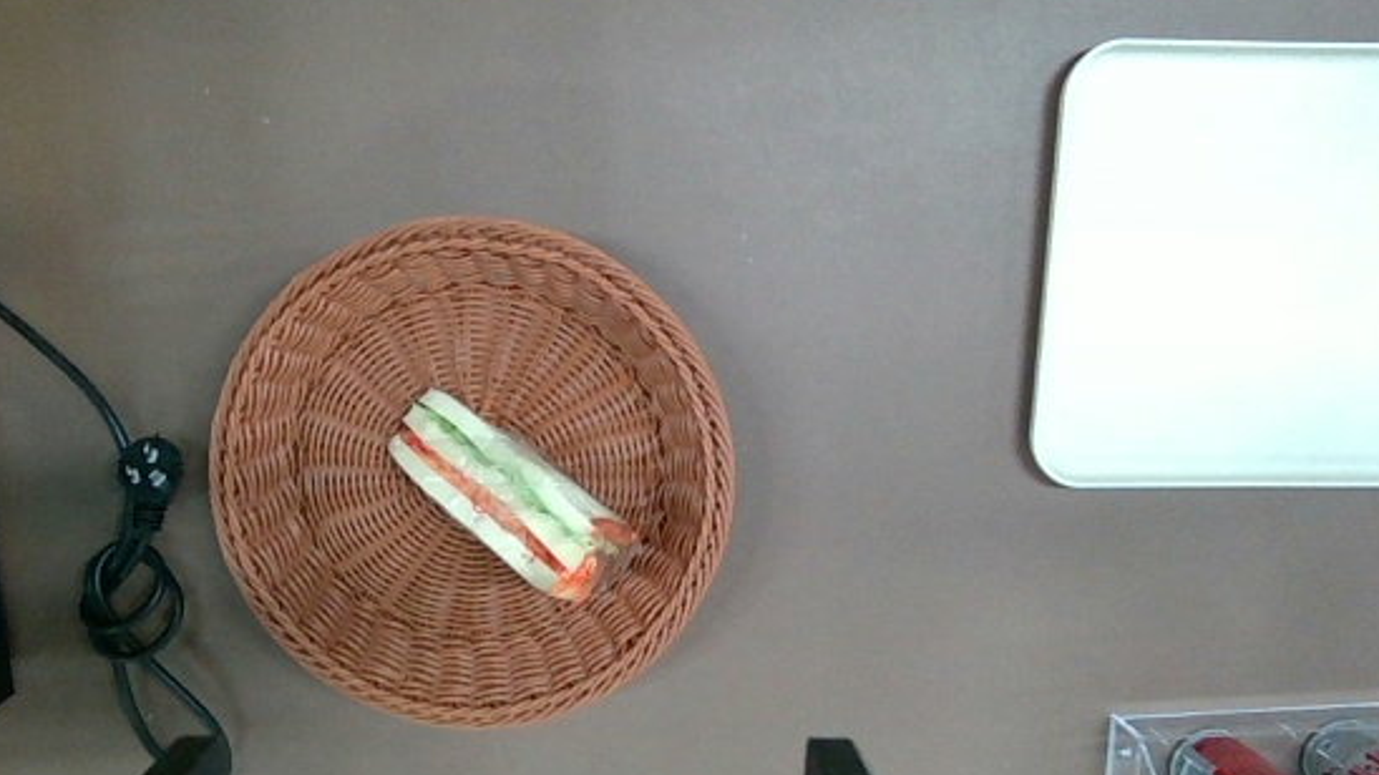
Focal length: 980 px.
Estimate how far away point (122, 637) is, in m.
0.596
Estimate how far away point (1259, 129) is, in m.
0.574
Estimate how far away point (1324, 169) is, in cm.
58.0
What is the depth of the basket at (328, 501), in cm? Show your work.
Real span ≈ 29.0 cm
Opposite edges: (210, 473), (733, 473)
Span in pixels = 733 - 210 = 523 px
Distance = focal length × real span / span in pixels = 980 × 29.0 / 523 = 54.3 cm
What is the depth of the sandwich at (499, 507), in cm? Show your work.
Real span ≈ 5.2 cm
Opposite edges: (477, 535), (539, 457)
Span in pixels = √((539 - 477)² + (535 - 457)²) = 100 px
Distance = focal length × real span / span in pixels = 980 × 5.2 / 100 = 51.0 cm
